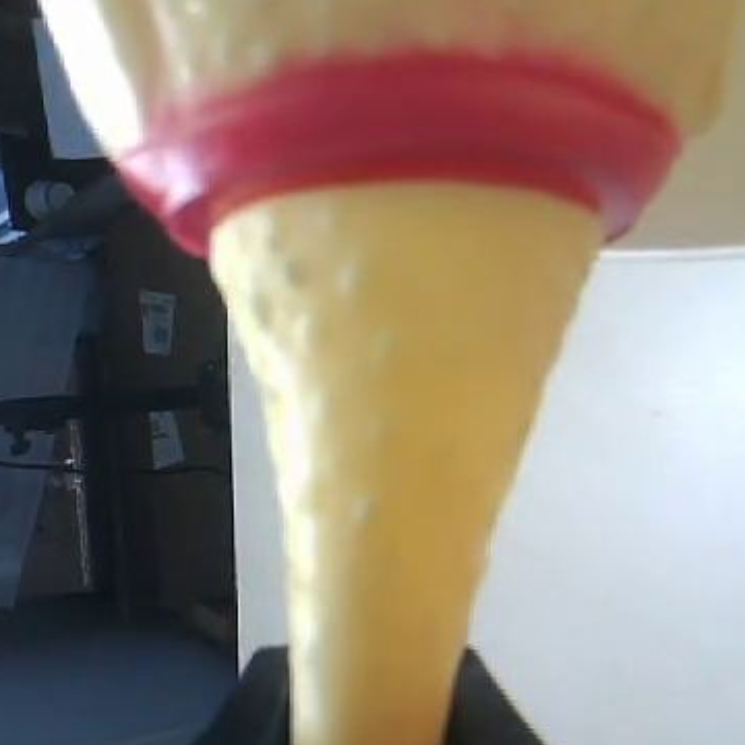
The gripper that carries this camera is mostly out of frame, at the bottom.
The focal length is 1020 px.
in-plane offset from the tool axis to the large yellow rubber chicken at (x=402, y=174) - Right by 0.003 m / up by 0.064 m.
